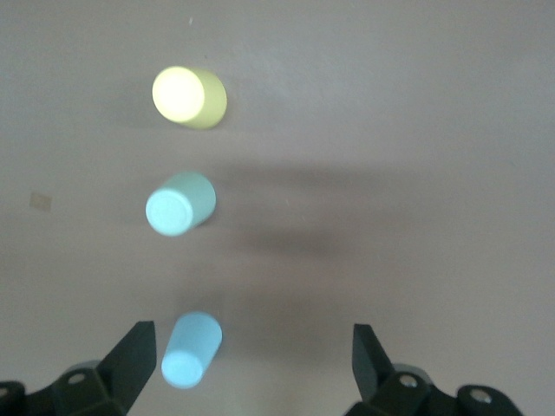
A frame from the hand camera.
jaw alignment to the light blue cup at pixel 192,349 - left 0.106 metres, then down 0.164 metres
